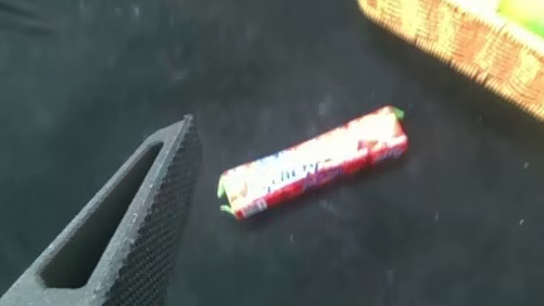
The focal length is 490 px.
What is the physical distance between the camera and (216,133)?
37.1 centimetres

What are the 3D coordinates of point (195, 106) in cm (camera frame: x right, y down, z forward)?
(-5.7, -3.5, 38.4)

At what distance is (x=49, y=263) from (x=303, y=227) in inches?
9.82

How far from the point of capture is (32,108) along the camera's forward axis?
0.41 m

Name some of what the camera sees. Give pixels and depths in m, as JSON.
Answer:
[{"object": "candy", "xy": [313, 163], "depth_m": 0.323}]

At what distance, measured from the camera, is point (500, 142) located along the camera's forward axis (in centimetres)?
32.4

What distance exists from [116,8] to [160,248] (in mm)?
385

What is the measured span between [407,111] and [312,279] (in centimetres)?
14.0

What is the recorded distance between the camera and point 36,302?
8.1cm

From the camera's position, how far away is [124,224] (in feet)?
0.32

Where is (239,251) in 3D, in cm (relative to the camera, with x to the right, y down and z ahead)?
(-2.1, 6.6, 33.0)

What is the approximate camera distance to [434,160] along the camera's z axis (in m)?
0.33

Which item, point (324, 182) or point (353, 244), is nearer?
point (353, 244)

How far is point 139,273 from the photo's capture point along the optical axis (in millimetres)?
94

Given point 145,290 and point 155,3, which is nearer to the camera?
point 145,290

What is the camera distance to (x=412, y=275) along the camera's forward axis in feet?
0.98

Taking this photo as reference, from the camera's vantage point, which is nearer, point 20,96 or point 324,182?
point 324,182

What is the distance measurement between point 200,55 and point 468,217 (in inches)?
9.55
